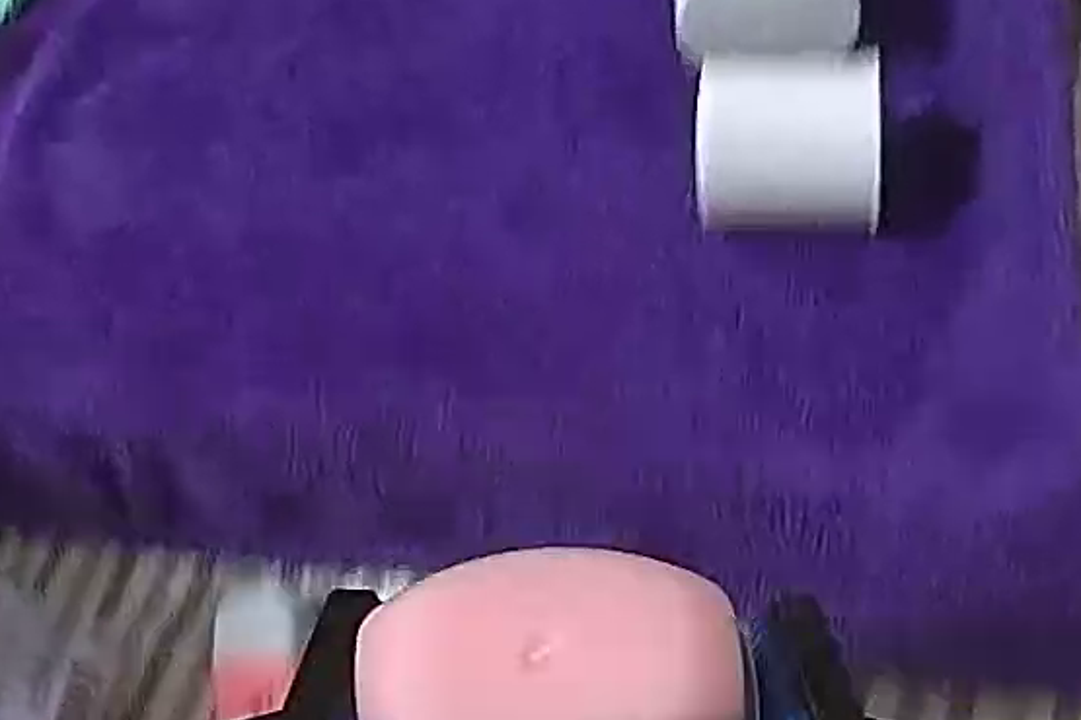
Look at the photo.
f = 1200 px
> If the pink oval soap's image x-coordinate (increasing rightward) were mistakenly reported using the white roll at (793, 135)'s, would the value be too large or too small?
too large
> With +z pointing forward from the camera, does the white roll have the greater z coordinate compared with the pink oval soap?
yes
> To make 'the pink oval soap is ___ the camera than the white roll' true, which would you put in the blank, farther from or closer to?
closer to
> To push the white roll toward the pink oval soap, should I put my hand on the right or left side of the white roll, as seen from the camera?
right
> Taking the top-left corner as the origin, which would have the maximum y pixel coordinate, the pink oval soap or the white roll?
the pink oval soap
